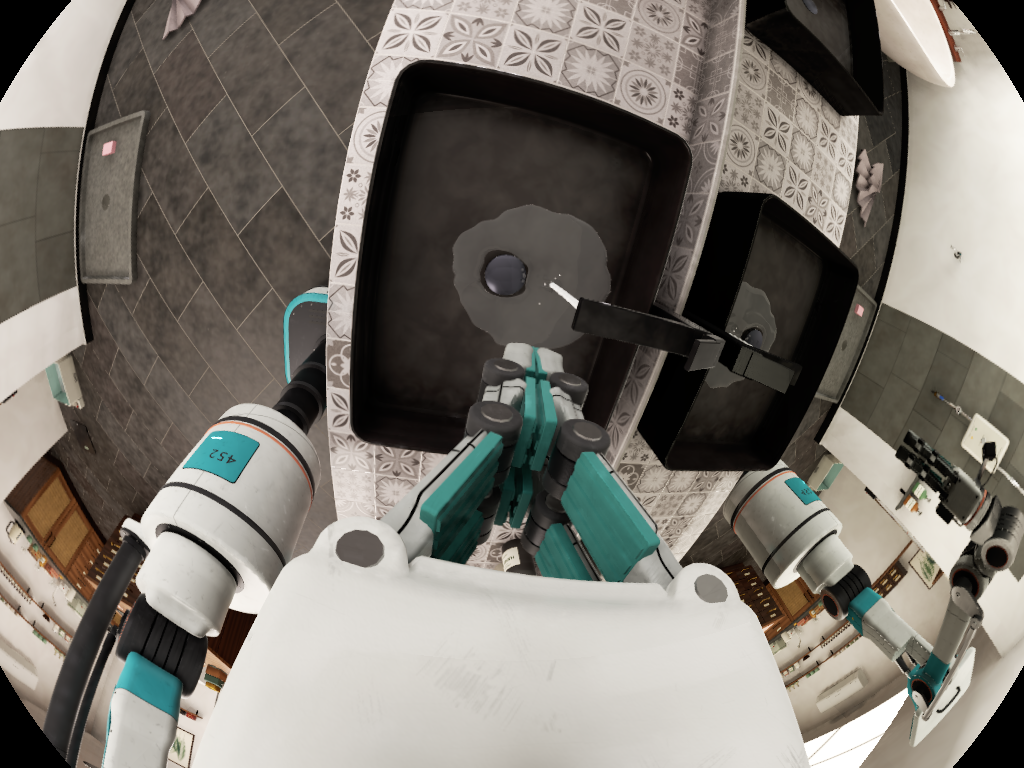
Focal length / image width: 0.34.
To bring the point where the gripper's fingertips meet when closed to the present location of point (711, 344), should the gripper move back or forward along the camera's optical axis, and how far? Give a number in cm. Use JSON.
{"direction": "forward", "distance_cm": 21.1}

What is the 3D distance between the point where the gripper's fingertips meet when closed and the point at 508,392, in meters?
0.040

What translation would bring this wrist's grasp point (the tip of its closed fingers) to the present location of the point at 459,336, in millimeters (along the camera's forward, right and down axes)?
(419, -90, -89)

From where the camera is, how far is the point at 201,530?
337 mm

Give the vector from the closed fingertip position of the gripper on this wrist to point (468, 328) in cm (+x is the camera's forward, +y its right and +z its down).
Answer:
(41.5, -7.5, -10.2)

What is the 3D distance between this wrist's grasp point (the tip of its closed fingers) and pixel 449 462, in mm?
78

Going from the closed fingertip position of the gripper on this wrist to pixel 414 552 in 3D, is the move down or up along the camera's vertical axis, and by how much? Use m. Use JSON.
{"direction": "down", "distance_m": 0.018}

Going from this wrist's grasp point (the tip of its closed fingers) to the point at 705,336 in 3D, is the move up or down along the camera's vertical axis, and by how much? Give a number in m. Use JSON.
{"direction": "up", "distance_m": 0.069}

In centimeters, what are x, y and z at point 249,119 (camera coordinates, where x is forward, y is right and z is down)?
(86.2, -107.8, -108.6)

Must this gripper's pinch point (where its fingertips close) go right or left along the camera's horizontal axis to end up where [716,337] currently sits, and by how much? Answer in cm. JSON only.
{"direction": "right", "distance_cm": 25.1}

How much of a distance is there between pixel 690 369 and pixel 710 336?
0.068 metres

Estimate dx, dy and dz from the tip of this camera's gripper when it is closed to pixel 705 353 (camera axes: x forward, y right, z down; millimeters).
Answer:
(210, 216, -46)

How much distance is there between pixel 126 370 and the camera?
119.2 cm

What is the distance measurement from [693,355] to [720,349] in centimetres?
8.7

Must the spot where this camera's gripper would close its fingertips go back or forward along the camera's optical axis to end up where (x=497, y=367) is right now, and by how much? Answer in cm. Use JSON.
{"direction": "back", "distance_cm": 2.7}

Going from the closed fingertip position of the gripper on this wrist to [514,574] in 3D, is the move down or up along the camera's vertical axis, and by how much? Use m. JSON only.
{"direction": "down", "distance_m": 0.020}

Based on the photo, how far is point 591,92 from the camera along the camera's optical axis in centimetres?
42.8

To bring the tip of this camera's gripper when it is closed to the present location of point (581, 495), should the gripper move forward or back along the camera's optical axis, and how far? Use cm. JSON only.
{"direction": "back", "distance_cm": 6.3}

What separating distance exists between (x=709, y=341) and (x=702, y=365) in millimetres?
31

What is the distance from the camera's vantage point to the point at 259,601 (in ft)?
1.389
